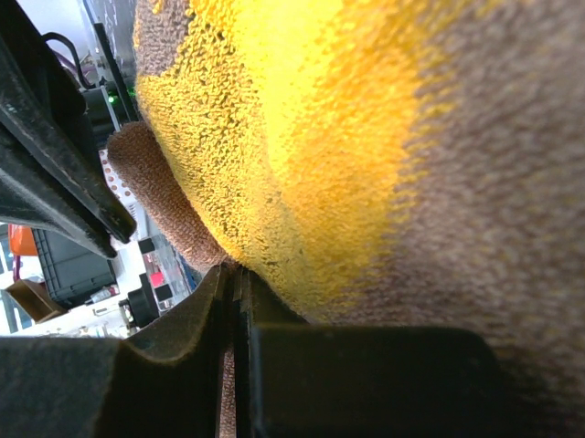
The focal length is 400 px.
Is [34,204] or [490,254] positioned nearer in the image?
[490,254]

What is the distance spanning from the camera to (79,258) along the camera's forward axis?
7.438ft

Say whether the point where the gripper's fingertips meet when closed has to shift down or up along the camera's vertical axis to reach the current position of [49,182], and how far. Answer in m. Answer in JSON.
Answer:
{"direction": "up", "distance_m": 0.027}

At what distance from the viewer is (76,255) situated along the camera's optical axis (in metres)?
2.265

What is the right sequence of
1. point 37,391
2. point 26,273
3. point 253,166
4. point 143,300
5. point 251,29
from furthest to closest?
point 26,273, point 143,300, point 253,166, point 251,29, point 37,391

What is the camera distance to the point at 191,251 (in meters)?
0.136

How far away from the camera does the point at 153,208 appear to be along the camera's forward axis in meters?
0.132

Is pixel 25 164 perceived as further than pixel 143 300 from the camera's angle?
No

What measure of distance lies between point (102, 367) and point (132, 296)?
114.7 centimetres

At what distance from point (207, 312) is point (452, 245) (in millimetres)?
60

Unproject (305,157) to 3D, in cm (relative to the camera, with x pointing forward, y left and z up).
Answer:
(6.2, -0.2, 1.0)

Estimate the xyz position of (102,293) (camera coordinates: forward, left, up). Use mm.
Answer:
(2329, 1165, -458)

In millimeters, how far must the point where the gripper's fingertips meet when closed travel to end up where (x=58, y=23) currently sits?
650

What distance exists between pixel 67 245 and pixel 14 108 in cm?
252.6

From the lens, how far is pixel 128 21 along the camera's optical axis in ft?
0.823

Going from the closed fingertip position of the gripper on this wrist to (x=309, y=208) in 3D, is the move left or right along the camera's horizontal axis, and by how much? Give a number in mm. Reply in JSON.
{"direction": "right", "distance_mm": 24}

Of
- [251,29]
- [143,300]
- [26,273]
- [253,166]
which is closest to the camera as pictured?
[251,29]

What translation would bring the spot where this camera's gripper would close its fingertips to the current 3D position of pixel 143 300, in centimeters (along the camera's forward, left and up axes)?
(93.1, 39.7, -21.2)

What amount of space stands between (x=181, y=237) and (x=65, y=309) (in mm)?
2635

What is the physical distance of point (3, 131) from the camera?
90mm

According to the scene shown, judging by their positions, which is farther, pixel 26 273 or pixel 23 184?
pixel 26 273

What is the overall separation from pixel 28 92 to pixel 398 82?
3.69 inches

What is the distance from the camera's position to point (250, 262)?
11.1cm

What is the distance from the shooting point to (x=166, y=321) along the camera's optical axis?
0.084 m

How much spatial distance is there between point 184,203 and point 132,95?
11.18 inches

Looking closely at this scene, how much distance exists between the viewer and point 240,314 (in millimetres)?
101

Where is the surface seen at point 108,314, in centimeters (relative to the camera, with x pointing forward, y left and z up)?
(114.4, 55.5, -28.8)
